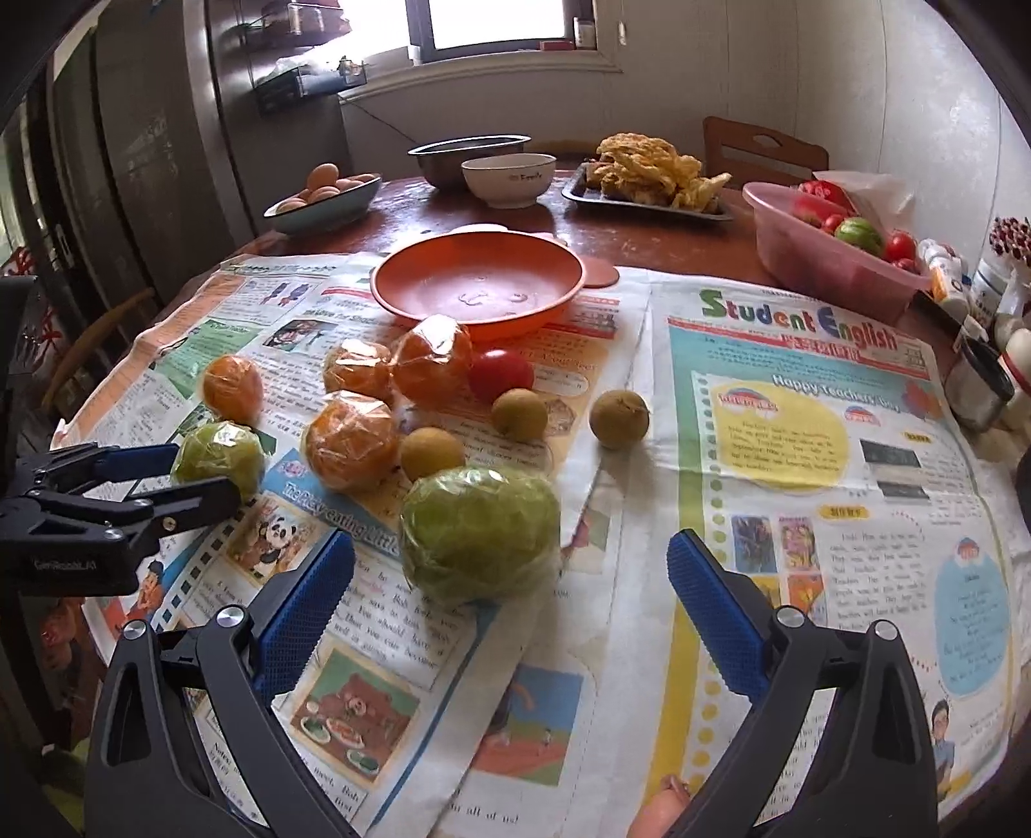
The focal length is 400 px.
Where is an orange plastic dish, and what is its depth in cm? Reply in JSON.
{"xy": [506, 283], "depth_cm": 27.6}
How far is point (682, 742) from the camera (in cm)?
8.8
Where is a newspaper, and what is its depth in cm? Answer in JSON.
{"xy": [410, 664], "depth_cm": 11.3}
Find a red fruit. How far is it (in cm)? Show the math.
Location: (499, 370)
Opposite edges: (469, 384), (528, 362)
Size in the image = √((528 - 469)² + (384 - 362)²) = 63 px
Physical size ≈ 2.9 cm
Distance = focal length × physical size / size in the image = 400 × 2.9 / 63 = 18.4 cm
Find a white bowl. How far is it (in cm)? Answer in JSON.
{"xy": [510, 182], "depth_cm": 38.1}
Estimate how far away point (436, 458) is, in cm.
15.1
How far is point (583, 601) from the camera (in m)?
0.13
